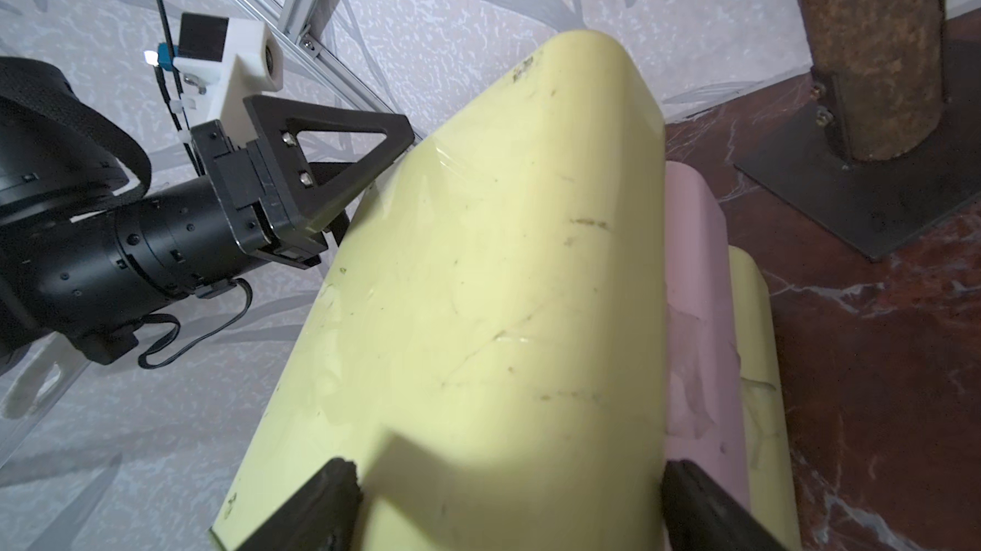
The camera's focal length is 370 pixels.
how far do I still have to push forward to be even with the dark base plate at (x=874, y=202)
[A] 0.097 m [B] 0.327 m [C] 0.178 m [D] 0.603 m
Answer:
C
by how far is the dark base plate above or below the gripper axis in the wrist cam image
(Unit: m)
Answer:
up 0.010 m
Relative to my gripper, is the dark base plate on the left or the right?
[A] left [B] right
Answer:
B
